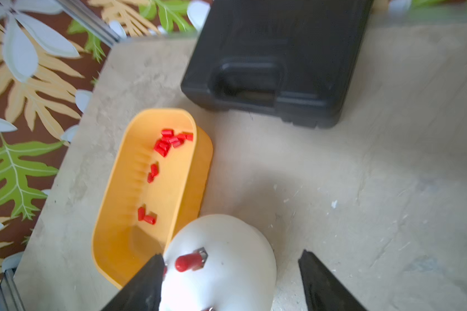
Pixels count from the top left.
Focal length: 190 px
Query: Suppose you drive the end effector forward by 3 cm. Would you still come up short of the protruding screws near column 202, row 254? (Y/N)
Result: Y.
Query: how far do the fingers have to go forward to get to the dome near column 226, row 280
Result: About 3.0 cm.
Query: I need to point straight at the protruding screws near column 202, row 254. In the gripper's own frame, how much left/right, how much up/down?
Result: 2.5 cm to the left, then 5.1 cm down.
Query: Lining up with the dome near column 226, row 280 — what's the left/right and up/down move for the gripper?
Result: 0.5 cm to the left, then 6.0 cm down.
